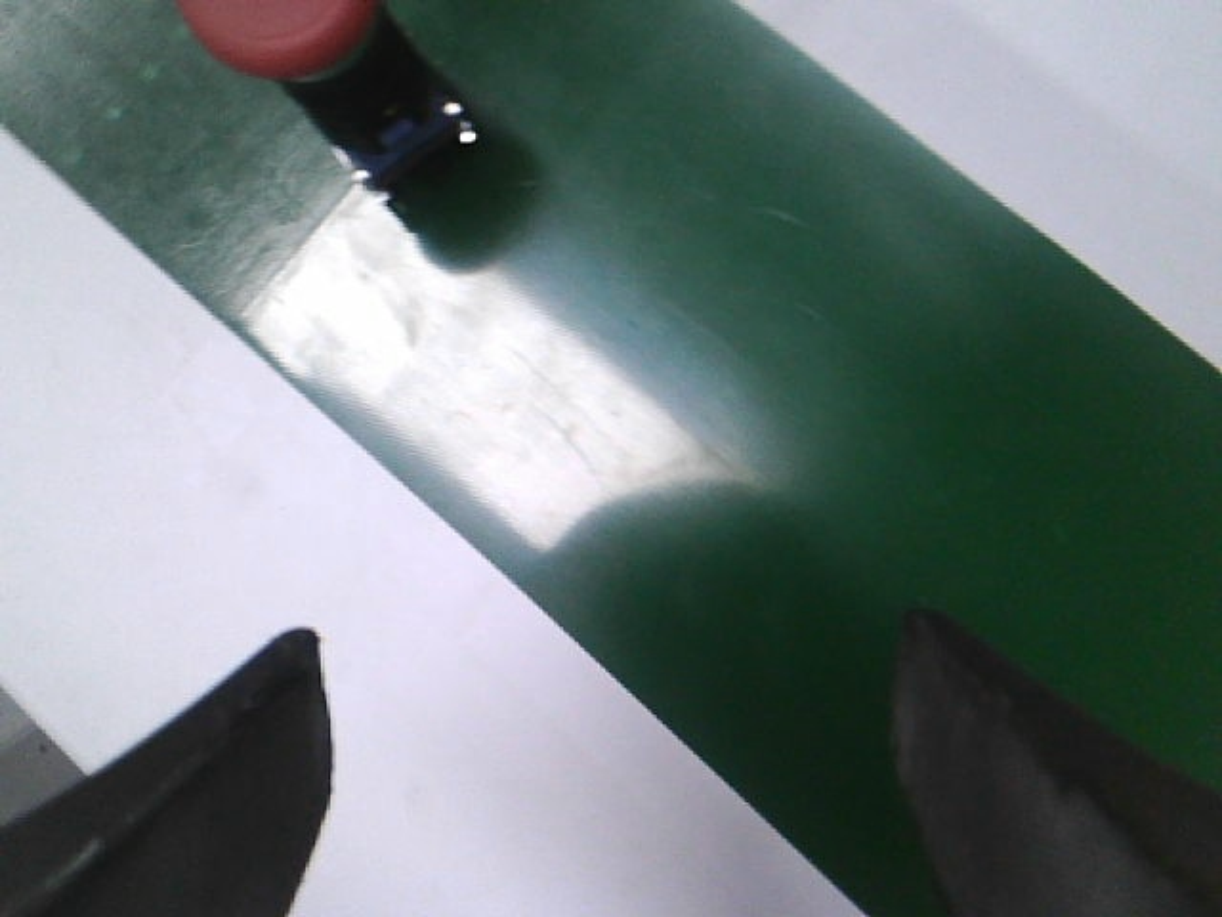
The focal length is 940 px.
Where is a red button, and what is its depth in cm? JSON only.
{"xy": [277, 39], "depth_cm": 16.2}
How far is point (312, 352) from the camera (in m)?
0.241
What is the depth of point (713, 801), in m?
0.291
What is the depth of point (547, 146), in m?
0.239
